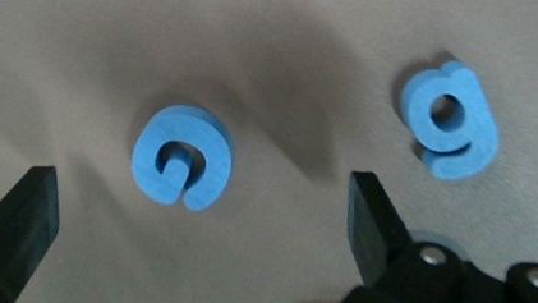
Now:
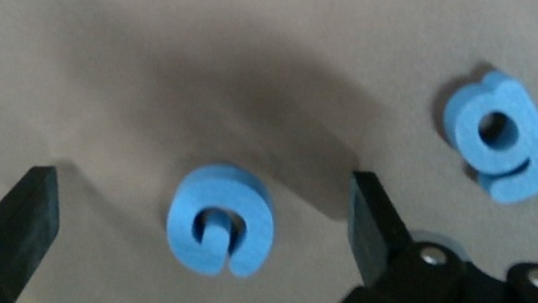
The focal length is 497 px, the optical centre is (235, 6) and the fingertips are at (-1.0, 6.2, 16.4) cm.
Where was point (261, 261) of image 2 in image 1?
[214, 198]
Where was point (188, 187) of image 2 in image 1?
[157, 121]
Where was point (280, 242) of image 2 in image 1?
[234, 183]
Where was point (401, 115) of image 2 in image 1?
[364, 88]
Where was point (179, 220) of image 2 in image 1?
[145, 150]
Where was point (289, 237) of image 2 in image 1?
[244, 180]
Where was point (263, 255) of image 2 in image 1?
[217, 192]
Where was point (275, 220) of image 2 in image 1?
[233, 162]
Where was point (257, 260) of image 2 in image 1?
[210, 196]
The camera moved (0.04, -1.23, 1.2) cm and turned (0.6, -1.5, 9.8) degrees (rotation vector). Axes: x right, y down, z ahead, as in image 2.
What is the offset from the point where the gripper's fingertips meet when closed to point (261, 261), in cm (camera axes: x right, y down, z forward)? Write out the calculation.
In image 1: (214, 198)
Lens distortion: small
With the camera's turn undone = (214, 198) rotated by (-0.6, 1.5, -9.8) degrees = (260, 204)
Parallax in y = 204 - 261 = -57 px
Pixels from centre = 204 - 6 = 198 px
Depth = (focal length · move down - pixels from centre · move ahead) / parallax = (497 · (-1.23) - 198 · 1.2) / (-57) = (-611.31 - 237.6) / (-57) = -848.91 / (-57) = 14.9 cm
Right of the camera = (x - centre x) · depth / focal length = (261 - 235) · 14.9 / 497 = 0.8 cm
Down from the camera = (y - centre y) · depth / focal length = (261 - 6) · 14.9 / 497 = 7.6 cm
Offset = (right, down, depth) - fingertips = (0.8, 7.6, 14.9) - (-1.0, 6.2, 16.4) = (1.8, 1.4, -1.5) cm
Between the fingers? maybe
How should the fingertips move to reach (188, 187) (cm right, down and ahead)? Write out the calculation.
In image 1: (157, 121)
Lens distortion: small
With the camera's turn undone = (157, 121) rotated by (-0.6, 1.5, -9.8) degrees = (191, 137)
Parallax in y = 137 - 187 = -50 px
Pixels from centre = 137 - 6 = 131 px
Depth = (focal length · move down - pixels from centre · move ahead) / parallax = (497 · (-1.23) - 131 · 1.2) / (-50) = (-611.31 - 157.2) / (-50) = -768.51 / (-50) = 15.4 cm
Right of the camera = (x - centre x) · depth / focal length = (188 - 235) · 15.4 / 497 = -1.5 cm
Down from the camera = (y - centre y) · depth / focal length = (187 - 6) · 15.4 / 497 = 5.6 cm
Offset = (right, down, depth) - fingertips = (-1.5, 5.6, 15.4) - (-1.0, 6.2, 16.4) = (-0.5, -0.6, -1.0) cm
Between the fingers? yes
